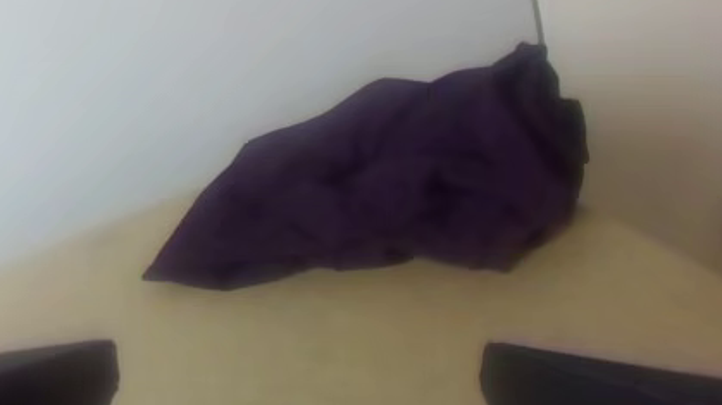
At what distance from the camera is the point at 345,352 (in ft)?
0.973

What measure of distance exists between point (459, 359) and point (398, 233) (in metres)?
0.089

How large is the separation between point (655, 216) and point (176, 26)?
34.07 inches

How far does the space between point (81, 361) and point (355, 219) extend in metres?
0.265

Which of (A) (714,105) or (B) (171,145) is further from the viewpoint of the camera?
(A) (714,105)

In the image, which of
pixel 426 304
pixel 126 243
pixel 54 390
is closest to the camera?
pixel 54 390

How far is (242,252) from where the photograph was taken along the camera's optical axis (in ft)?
1.233

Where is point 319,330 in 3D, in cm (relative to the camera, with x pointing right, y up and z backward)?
(-2.2, -6.9, -31.7)

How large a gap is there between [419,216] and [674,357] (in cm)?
15.5

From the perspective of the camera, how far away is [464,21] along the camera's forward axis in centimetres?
74.4

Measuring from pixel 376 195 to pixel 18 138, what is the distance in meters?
0.439

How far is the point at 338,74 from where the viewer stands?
69.4cm

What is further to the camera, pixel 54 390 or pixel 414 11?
pixel 414 11

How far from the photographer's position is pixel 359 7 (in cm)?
67.9

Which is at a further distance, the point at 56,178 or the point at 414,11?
the point at 414,11

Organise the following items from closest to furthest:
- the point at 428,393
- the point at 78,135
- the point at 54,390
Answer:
the point at 54,390 < the point at 428,393 < the point at 78,135

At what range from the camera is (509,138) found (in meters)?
0.309

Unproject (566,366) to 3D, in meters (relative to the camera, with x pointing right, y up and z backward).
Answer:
(0.031, -0.024, -0.082)

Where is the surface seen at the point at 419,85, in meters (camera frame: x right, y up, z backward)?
(0.043, 0.085, -0.426)

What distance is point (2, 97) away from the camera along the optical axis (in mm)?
539

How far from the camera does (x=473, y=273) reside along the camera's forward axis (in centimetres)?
33.4

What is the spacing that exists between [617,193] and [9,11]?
914 mm

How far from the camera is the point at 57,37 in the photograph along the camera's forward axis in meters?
0.547
